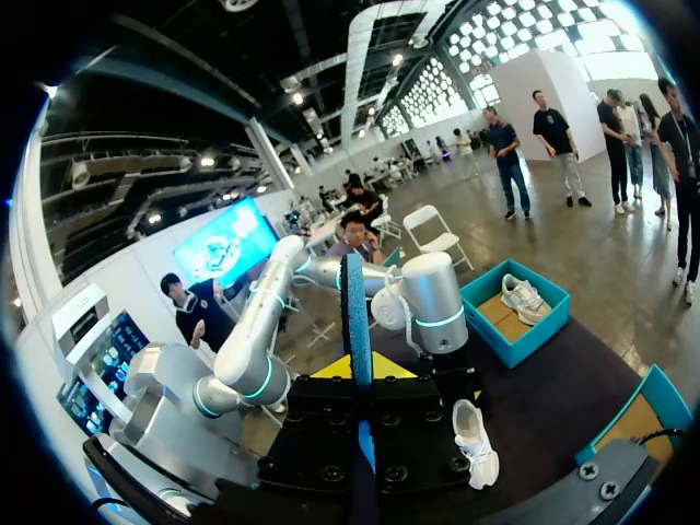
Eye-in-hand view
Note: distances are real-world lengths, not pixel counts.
The vector from the spot at pixel (346,88) to the spot at pixel (505,393) has a length of 23.2 feet.
Of the spot at pixel (524,190) and the spot at pixel (287,201), the lower depth value goes to the spot at pixel (524,190).
Depth-wise, of the spot at pixel (505,393) and the spot at pixel (346,88), the nearer is the spot at pixel (505,393).
The nearer to the camera, of the spot at pixel (188,141) and the spot at pixel (465,104), is the spot at pixel (188,141).
By my estimate, the spot at pixel (300,229) is 14.5 feet from the camera.
